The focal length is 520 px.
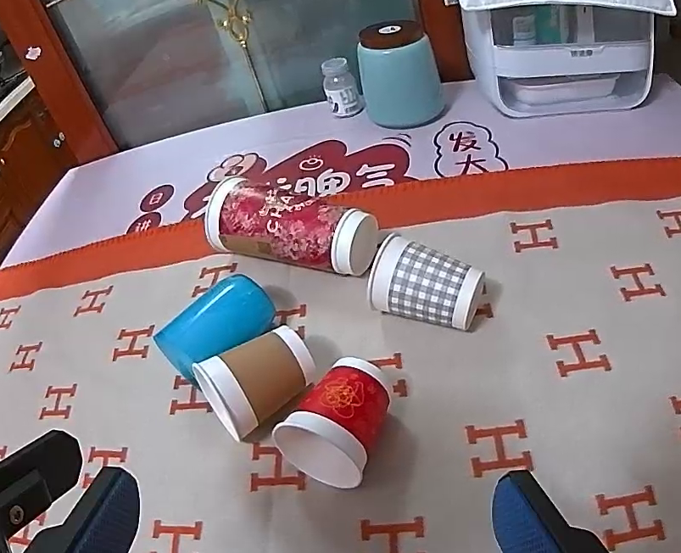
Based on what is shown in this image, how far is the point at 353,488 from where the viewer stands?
0.360m

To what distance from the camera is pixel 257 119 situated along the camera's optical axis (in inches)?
33.04

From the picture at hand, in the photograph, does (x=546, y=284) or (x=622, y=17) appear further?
(x=622, y=17)

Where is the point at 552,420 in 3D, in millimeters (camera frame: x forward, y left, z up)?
(362, -162, -105)

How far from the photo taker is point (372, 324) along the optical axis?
1.534ft

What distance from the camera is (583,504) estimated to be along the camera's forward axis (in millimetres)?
309

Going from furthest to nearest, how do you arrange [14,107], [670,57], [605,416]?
[670,57], [14,107], [605,416]

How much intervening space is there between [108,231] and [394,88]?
0.446 metres

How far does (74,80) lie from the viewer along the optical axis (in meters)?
0.800

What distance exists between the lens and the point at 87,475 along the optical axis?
16.24 inches

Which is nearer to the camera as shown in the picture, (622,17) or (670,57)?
(622,17)

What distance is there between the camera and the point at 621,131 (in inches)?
24.02

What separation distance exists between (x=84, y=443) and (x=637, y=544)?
48.2 centimetres

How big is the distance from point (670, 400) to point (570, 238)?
19.9 centimetres

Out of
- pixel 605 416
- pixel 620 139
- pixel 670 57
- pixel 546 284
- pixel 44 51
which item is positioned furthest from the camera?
pixel 670 57

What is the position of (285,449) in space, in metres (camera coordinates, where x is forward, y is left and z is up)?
(0.362, 0.040, -0.125)

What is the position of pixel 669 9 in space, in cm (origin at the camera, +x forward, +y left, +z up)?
(50.2, -41.6, 35.3)

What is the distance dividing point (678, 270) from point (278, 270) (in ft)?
1.341

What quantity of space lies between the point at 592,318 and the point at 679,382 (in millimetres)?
97

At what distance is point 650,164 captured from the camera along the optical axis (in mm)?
548

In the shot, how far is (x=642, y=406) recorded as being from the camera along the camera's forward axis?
1.142 ft

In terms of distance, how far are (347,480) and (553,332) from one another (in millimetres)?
214

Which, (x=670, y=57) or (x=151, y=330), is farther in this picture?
(x=670, y=57)
